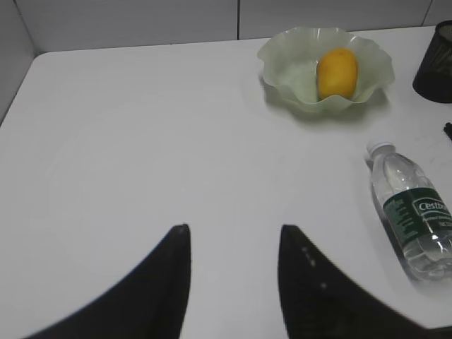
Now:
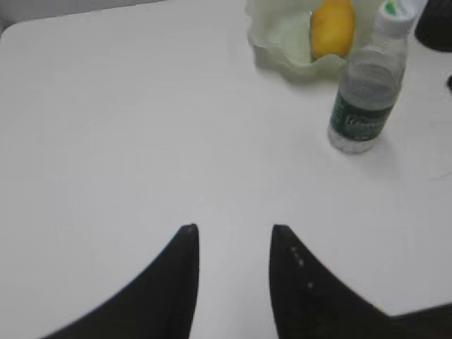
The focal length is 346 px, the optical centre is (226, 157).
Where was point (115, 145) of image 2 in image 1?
[130, 164]
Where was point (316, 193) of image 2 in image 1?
[320, 219]
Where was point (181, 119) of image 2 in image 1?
[194, 144]
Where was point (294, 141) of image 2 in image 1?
[300, 170]
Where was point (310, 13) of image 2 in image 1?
[317, 62]
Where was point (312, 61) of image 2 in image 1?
[318, 100]
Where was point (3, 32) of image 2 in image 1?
[33, 59]
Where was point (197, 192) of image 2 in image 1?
[205, 210]
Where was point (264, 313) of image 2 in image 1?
[267, 330]
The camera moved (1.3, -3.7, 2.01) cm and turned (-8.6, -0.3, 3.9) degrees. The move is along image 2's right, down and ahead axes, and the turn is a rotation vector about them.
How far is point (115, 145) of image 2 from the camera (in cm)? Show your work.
In image 1: (130, 164)
Lens distortion: small
Corrected for the turn = (130, 164) rotated by (8.6, 0.3, -3.9) degrees = (130, 118)
Parallax in y = 118 − 145 = -27 px
Pixels from centre = 118 − 157 = -39 px
Depth = (focal length × move down − pixels from centre × move ahead) / parallax = (346 × (-3.7) − (-39) × 2.01) / (-27) = (-1280.2 − (-78.39)) / (-27) = -1201.81 / (-27) = 44.5 cm
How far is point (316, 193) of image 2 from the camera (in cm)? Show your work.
In image 1: (320, 219)
Lens distortion: small
Corrected for the turn = (320, 219) rotated by (8.6, 0.3, -3.9) degrees = (323, 160)
Parallax in y = 160 − 193 = -33 px
Pixels from centre = 160 − 157 = 3 px
Depth = (focal length × move down − pixels from centre × move ahead) / parallax = (346 × (-3.7) − 3 × 2.01) / (-33) = (-1280.2 − 6.03) / (-33) = -1286.23 / (-33) = 39.0 cm
